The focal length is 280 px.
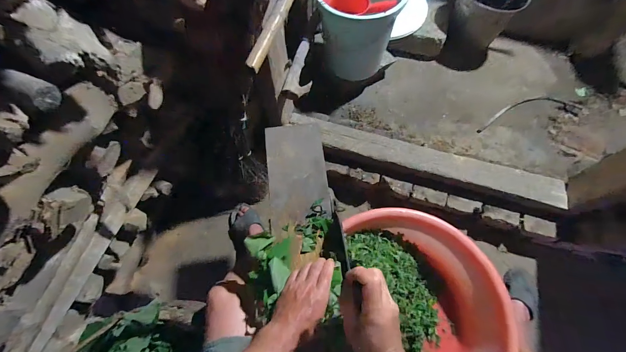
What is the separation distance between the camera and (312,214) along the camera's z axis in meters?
0.627

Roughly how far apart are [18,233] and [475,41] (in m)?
1.743

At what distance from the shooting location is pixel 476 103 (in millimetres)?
1347

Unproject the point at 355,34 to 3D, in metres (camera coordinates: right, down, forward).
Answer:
(0.162, -0.541, 1.087)

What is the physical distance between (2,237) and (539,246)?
139.6 centimetres

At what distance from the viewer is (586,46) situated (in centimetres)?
141.6

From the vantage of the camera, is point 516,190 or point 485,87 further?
point 485,87

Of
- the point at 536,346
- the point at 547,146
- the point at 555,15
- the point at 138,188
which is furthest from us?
the point at 555,15

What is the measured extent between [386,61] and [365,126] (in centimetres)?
33.3

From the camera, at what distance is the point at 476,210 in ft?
3.293

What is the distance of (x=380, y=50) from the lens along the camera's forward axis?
116.4cm

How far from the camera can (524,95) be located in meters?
1.345

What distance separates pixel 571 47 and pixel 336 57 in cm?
126.4

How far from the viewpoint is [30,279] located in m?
0.544

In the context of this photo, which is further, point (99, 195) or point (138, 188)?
point (138, 188)

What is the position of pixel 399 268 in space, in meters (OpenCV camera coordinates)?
(0.262, 0.280, 0.866)

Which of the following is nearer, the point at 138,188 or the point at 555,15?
the point at 138,188

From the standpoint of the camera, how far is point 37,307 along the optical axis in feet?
1.897

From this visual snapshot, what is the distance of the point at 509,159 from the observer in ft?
3.743

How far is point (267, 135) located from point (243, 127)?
0.683 feet

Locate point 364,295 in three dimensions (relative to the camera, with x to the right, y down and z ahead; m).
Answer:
(0.067, 0.154, 0.367)

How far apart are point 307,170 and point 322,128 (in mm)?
434

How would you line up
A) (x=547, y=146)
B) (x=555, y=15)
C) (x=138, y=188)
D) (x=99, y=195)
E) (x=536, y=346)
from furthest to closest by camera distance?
(x=555, y=15) → (x=547, y=146) → (x=536, y=346) → (x=138, y=188) → (x=99, y=195)
